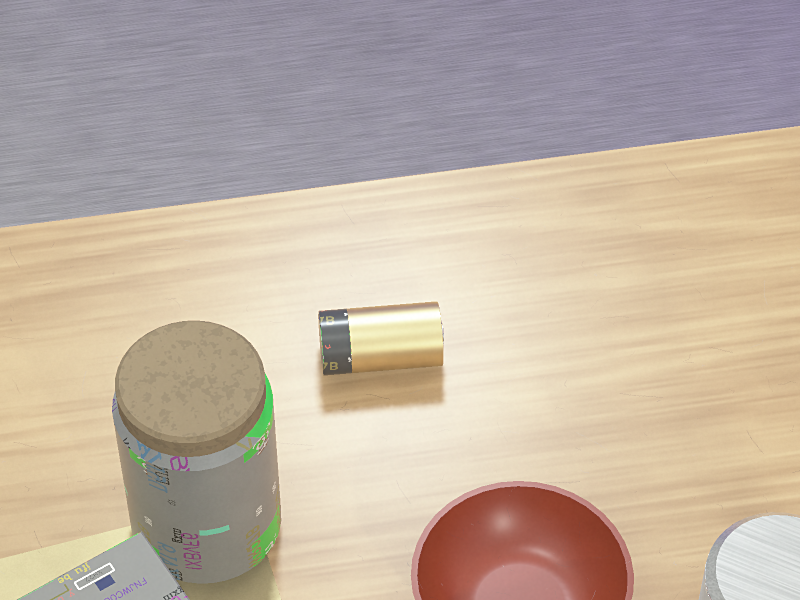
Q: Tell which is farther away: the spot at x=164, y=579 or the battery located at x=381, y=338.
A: The battery located at x=381, y=338
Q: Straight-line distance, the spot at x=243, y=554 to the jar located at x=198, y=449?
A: 0.3 ft
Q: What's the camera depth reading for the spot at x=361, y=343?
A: 3.9 ft
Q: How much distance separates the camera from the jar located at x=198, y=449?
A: 3.5 ft
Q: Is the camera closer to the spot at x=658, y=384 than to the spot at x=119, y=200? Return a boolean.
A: True
